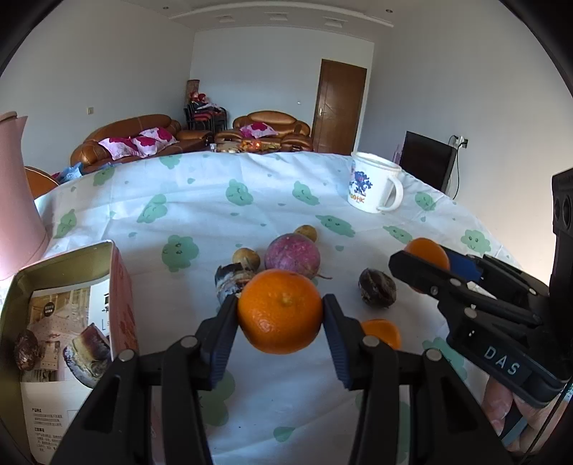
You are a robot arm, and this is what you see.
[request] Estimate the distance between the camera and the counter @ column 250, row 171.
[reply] Close to 37.9 centimetres.
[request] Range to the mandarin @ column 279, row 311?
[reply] Somewhere near 9.8 centimetres.
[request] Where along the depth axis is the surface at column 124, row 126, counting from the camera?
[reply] Around 193.5 centimetres.
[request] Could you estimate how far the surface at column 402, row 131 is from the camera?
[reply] It's roughly 209.9 centimetres from the lens.
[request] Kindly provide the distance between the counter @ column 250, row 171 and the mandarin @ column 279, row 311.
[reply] My estimate is 32.9 centimetres.
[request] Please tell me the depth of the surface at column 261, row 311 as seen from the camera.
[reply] Depth: 9.8 centimetres.
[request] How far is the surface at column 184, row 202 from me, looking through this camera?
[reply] Approximately 32.0 centimetres.
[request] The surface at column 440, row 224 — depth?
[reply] 33.9 centimetres, roughly.
